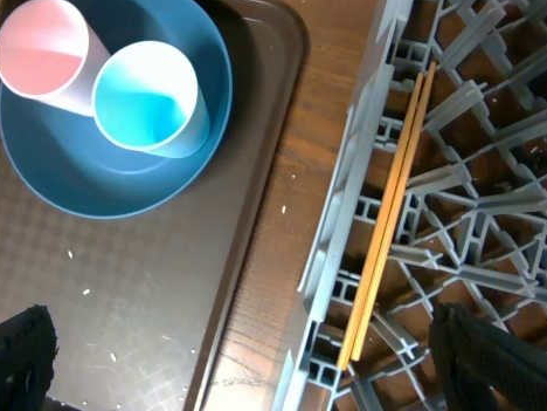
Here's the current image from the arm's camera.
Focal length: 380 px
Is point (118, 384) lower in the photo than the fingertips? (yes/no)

Yes.

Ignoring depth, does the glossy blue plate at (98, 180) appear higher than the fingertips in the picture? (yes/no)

Yes.

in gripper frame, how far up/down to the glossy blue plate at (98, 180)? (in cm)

5.8 centimetres down.

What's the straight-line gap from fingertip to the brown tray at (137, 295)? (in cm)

Around 26.2 centimetres.

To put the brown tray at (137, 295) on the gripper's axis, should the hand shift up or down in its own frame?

Down.

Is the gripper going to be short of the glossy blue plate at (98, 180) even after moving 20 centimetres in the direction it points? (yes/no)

Yes.

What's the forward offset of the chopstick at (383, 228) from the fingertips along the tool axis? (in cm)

Around 13.6 centimetres.

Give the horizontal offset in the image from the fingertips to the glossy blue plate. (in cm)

12.5 centimetres to the left.

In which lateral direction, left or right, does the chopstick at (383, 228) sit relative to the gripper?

Right.

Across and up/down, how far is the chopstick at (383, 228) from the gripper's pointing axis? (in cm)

9.3 centimetres to the right, 4.4 centimetres down.

